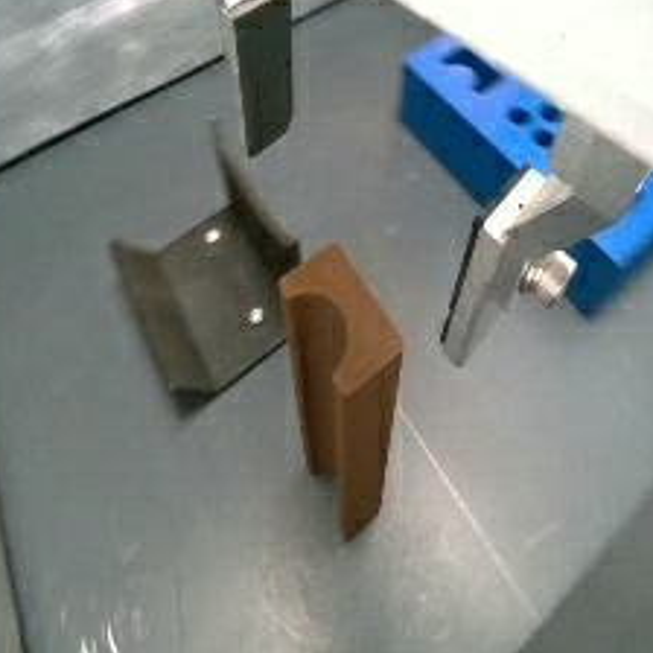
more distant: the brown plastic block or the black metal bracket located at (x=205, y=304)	the black metal bracket
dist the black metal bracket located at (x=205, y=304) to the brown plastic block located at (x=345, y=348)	7.9 in
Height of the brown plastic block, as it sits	5.9 in
